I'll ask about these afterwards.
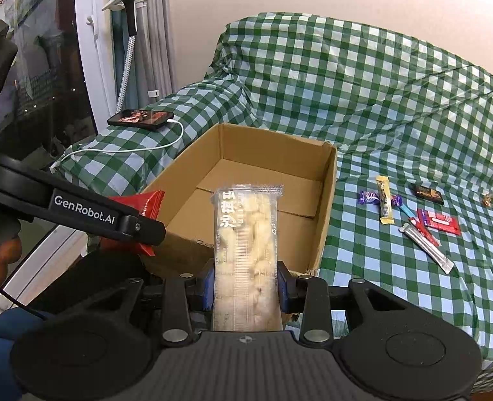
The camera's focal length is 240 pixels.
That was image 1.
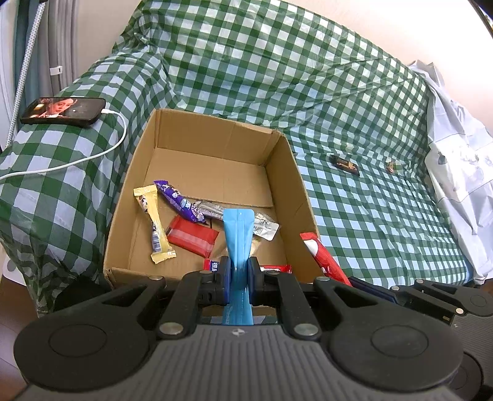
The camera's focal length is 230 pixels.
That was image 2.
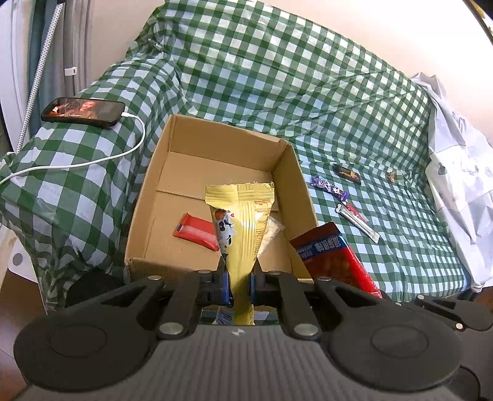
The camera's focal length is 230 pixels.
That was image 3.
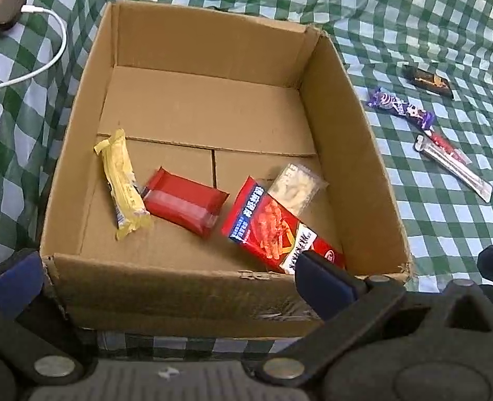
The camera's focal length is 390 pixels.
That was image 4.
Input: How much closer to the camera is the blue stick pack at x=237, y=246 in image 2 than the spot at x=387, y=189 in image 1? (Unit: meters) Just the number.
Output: 0.342
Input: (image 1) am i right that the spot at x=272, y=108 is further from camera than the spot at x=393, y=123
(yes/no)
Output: Yes
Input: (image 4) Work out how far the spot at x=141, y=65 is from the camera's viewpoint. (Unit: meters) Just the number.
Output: 0.493
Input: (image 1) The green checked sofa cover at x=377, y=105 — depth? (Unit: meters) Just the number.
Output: 0.661
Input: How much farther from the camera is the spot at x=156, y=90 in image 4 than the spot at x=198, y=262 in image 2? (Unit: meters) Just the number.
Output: 0.127
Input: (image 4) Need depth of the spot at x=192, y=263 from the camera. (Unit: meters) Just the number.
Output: 0.362
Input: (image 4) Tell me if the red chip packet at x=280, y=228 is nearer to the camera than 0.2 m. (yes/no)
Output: No
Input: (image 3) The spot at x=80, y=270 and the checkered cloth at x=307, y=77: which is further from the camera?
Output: checkered cloth at x=307, y=77
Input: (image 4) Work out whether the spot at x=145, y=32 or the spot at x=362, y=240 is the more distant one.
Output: spot at x=145, y=32
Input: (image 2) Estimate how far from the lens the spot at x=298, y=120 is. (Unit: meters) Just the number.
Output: 0.751
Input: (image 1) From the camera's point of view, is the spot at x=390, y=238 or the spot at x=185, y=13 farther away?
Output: spot at x=185, y=13
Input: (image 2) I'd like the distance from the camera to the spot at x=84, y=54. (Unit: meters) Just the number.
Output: 0.673
